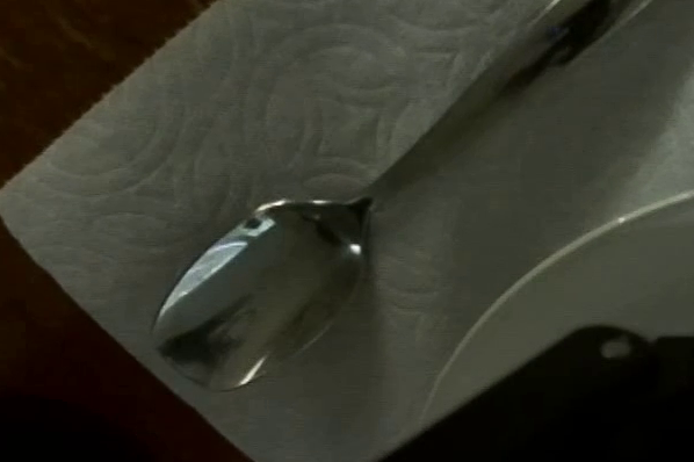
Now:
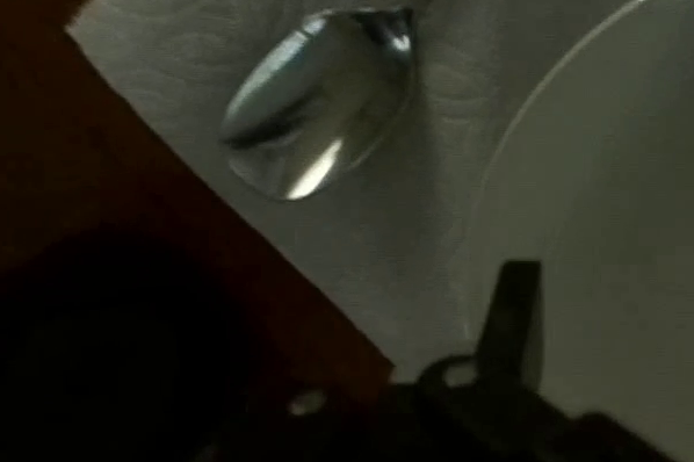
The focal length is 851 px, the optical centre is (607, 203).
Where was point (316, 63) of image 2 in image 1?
[262, 259]
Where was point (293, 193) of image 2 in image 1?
[228, 383]
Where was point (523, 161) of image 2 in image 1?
[479, 368]
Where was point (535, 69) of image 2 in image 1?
[491, 266]
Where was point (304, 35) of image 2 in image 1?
[253, 232]
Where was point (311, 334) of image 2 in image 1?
out of view
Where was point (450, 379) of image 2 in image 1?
on the gripper
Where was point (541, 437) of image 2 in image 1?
on the gripper
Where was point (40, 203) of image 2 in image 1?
out of view
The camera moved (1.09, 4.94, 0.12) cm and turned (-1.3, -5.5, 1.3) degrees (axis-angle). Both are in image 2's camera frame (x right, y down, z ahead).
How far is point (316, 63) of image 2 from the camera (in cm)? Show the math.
Same point in image 1: (262, 259)
Lens distortion: small
With the camera's turn undone = (262, 259) rotated by (1.3, 5.5, -1.3) degrees = (355, 245)
Shift in y = 245 - 63 = 182 px
Pixels from centre = 245 - 203 = 42 px
Depth = (focal length · move down - pixels from centre · move ahead) / shift = (851 · 4.94 - 42 · 0.12) / 182 = (4203.94 - 5.04) / 182 = 4198.9 / 182 = 23.1 cm
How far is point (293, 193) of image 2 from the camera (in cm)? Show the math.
Same point in image 1: (228, 383)
Lens distortion: small
With the camera's turn undone = (228, 383) rotated by (1.3, 5.5, -1.3) degrees = (327, 364)
Shift in y = 364 - 193 = 171 px
Pixels from centre = 364 - 203 = 161 px
Depth = (focal length · move down - pixels from centre · move ahead) / shift = (851 · 4.94 - 161 · 0.12) / 171 = (4203.94 - 19.32) / 171 = 4184.62 / 171 = 24.5 cm
